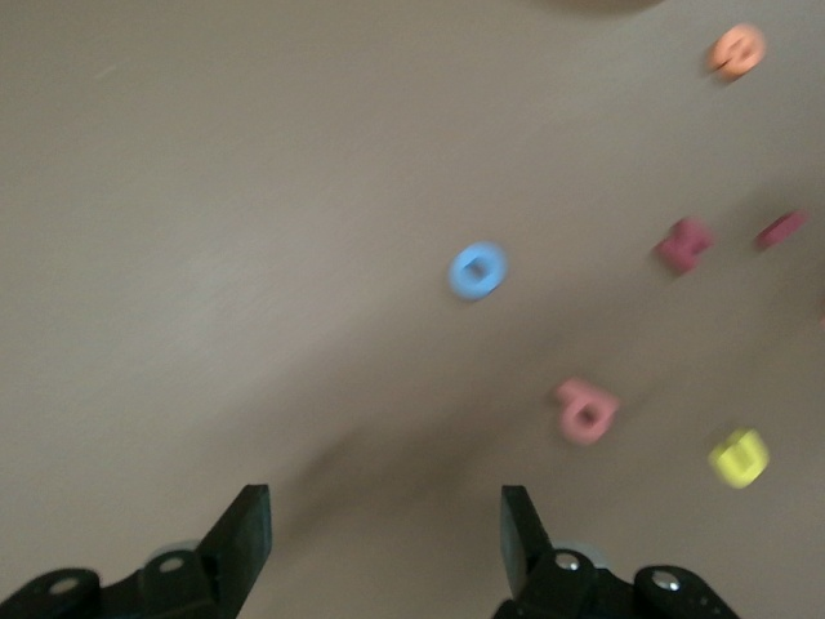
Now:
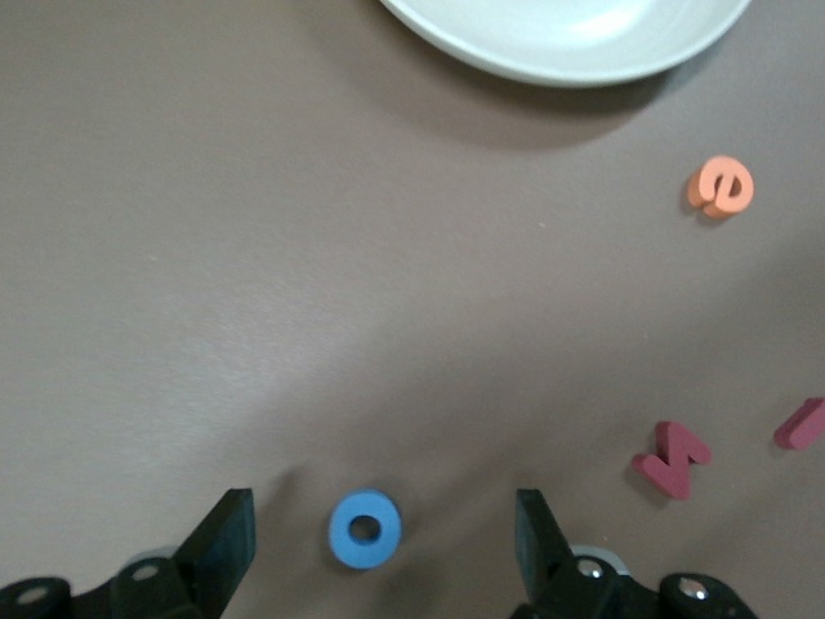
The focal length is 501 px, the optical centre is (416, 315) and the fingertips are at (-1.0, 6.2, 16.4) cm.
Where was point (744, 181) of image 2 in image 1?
[755, 46]
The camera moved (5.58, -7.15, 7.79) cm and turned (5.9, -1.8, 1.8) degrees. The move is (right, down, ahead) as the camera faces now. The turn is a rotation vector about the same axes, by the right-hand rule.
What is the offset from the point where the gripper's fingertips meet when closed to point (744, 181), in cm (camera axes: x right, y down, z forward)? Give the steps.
Match in image 1: (755, 46)
Lens distortion: small
Without the rotation = (755, 46) rotated by (-5.9, 1.8, -1.8) degrees = (753, 94)
Shift in y = 94 − 181 = -87 px
Pixels from centre = 94 − 315 = -221 px
Depth = (focal length × move down − pixels from centre × move ahead) ÷ shift = (501 × (-7.15) − (-221) × 7.79) ÷ (-87) = (-3582.15 − (-1721.59)) ÷ (-87) = -1860.56 ÷ (-87) = 21.4 cm
Right of the camera ≈ 14.2 cm
Down from the camera ≈ -5.8 cm
Offset = (right, down, depth) − fingertips = (14.2, -5.8, 21.4) − (-1.0, 6.2, 16.4) = (15.2, -12.0, 5.0) cm
Would closing now pinch that exact spot? no
